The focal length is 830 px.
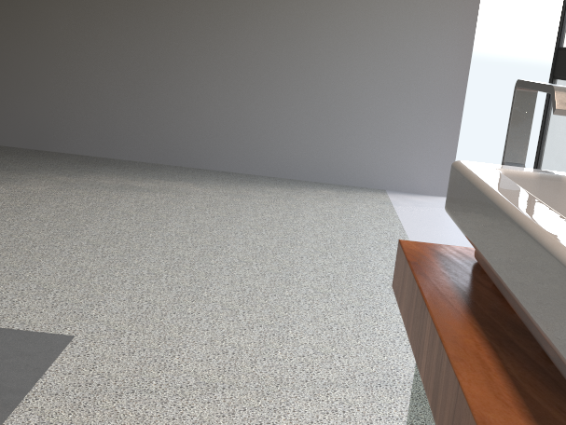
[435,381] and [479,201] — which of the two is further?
[479,201]

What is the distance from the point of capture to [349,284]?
3630 millimetres

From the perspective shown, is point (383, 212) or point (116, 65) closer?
point (383, 212)

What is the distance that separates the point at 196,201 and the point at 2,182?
3.78 ft

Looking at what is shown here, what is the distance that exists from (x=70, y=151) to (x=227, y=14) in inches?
61.5

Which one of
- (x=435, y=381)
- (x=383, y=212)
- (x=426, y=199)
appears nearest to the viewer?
(x=435, y=381)

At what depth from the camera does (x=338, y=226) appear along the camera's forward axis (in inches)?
188

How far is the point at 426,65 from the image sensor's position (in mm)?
6074

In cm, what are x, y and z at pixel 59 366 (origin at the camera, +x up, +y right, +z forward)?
(-46, -66, 245)

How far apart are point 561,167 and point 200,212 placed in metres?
1.99

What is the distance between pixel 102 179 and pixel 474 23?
2.87 metres

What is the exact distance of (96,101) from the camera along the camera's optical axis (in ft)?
20.4

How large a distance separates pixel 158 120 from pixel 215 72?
22.3 inches

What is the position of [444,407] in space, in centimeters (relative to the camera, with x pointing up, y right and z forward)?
(-20, 17, 85)

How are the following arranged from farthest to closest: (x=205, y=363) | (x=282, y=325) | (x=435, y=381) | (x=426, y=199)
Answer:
1. (x=426, y=199)
2. (x=282, y=325)
3. (x=205, y=363)
4. (x=435, y=381)

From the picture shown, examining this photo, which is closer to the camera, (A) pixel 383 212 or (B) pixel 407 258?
(B) pixel 407 258

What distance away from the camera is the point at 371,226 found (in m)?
4.91

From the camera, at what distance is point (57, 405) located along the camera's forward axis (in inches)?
86.6

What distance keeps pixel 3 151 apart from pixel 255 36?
6.58 feet

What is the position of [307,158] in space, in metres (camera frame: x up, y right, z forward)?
(0.40, 0.18, 6.25)

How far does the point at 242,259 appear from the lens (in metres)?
3.85

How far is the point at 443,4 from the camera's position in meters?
5.98

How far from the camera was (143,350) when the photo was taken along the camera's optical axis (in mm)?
2637
